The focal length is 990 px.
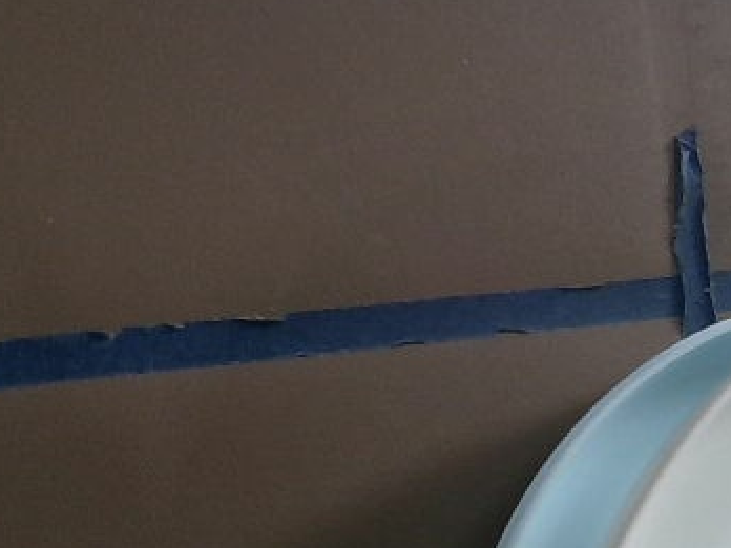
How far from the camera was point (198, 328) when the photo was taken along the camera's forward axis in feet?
0.707

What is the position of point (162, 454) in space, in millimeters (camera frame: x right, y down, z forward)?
(-42, 38, 211)

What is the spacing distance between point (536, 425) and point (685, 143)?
0.078 metres

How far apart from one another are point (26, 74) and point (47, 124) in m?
0.011

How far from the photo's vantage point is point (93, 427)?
210 mm

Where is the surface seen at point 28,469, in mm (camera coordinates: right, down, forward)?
(-68, 40, 207)

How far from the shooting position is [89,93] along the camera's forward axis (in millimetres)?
218

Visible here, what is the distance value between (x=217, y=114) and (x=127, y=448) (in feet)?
0.242

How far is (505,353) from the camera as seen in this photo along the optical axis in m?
0.224

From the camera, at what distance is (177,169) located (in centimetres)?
21.9

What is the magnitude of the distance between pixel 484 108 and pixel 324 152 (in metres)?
0.039

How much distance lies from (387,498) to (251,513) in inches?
1.16

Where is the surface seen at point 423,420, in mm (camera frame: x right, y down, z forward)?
(13, 33, 219)

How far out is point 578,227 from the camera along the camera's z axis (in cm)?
23.0

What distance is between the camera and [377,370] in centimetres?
21.9

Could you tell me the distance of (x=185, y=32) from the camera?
0.223 meters

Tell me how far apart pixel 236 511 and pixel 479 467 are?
54 mm

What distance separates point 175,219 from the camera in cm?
21.8
